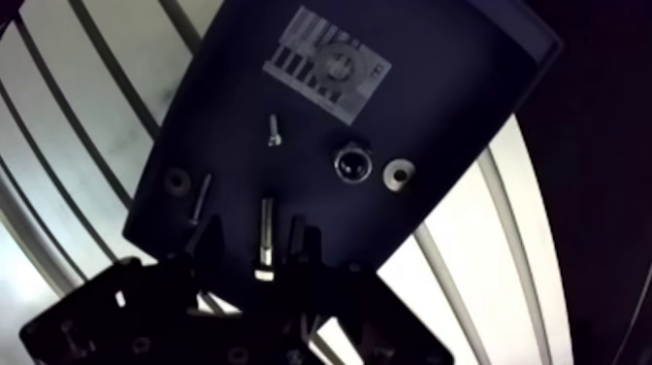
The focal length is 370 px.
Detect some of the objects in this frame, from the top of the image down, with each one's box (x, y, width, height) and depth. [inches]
- dark blue tray: [124, 0, 436, 309]; 6.8 in
- small silver screw: [268, 115, 14, 32]; 6.9 in
- metal washer: [383, 159, 32, 33]; 7.3 in
- metal washer: [164, 168, 27, 29]; 7.8 in

